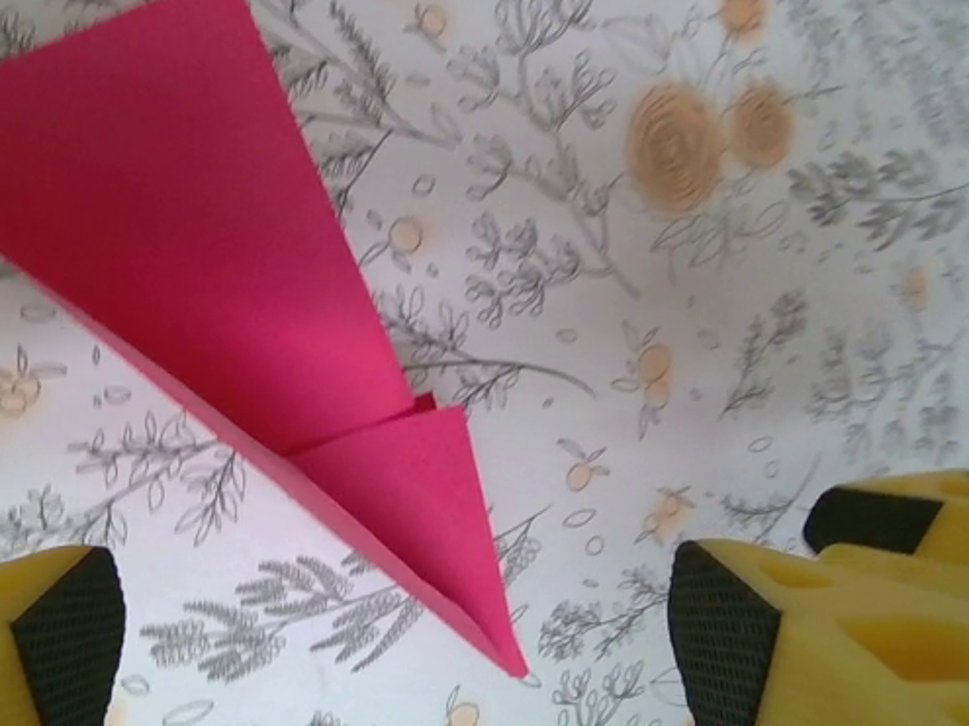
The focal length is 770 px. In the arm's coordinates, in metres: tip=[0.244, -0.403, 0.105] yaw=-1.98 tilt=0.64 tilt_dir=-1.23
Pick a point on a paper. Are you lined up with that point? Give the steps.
Paper: at (141, 137)
Going straight down, the gripper lands at: (204, 441)
Error right in the picture: about -0.013 m
Error up in the picture: about 0.066 m
Picture right, in the arm's axes = (cos(yaw), sin(yaw)) = (cos(-1.98), sin(-1.98)) = (-0.398, -0.917)
Picture up, in the arm's axes = (-sin(yaw), cos(yaw)) = (0.917, -0.398)
Move = error right * picture right + error up * picture up = -0.013 * (-0.398, -0.917) + 0.066 * (0.917, -0.398) = (0.066, -0.014) m
Target = tip + move = (0.244, -0.403) + (0.066, -0.014) = (0.310, -0.417) m
Length of the move = sqrt(0.066^2 + (-0.014)^2) = 0.067 m
Lined up (within 0.02 m)? 0.067 >= 0.02, so no
